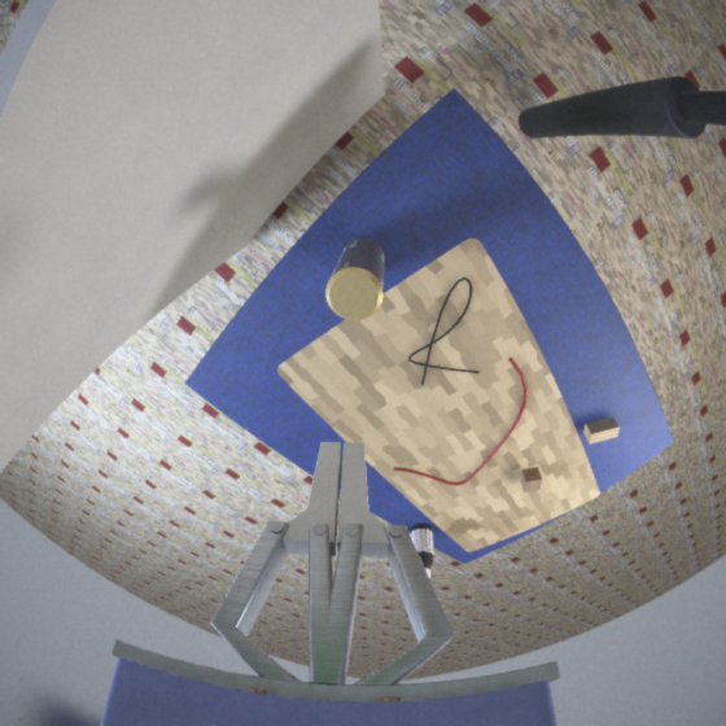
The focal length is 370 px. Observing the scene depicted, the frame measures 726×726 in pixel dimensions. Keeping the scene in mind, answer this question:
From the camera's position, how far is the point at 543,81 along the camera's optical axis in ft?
2.361

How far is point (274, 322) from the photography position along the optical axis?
1.644 ft

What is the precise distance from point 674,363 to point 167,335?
2009mm

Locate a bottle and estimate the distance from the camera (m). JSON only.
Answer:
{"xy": [423, 543], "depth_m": 0.680}

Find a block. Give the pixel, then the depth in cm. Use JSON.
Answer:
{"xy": [600, 429], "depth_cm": 53.8}

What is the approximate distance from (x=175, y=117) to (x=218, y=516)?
6.678ft

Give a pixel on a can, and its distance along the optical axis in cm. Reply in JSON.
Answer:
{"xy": [357, 280], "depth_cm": 32.4}

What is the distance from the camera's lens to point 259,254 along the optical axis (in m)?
1.057

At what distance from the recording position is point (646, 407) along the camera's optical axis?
1.762 ft

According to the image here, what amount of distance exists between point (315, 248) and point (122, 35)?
0.354 metres

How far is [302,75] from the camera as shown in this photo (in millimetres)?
313

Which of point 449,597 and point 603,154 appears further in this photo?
point 449,597

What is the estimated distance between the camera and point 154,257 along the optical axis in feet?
1.291

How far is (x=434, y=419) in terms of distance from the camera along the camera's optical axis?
57.2cm

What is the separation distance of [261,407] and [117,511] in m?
2.264

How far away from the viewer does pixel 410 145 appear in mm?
370

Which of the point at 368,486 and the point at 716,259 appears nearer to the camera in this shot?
the point at 368,486

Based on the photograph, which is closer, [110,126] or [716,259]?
[110,126]

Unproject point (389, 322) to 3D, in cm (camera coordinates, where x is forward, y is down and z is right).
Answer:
(49.0, -5.5, 3.6)

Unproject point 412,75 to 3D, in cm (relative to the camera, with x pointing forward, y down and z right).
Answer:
(76.0, -75.7, 13.2)
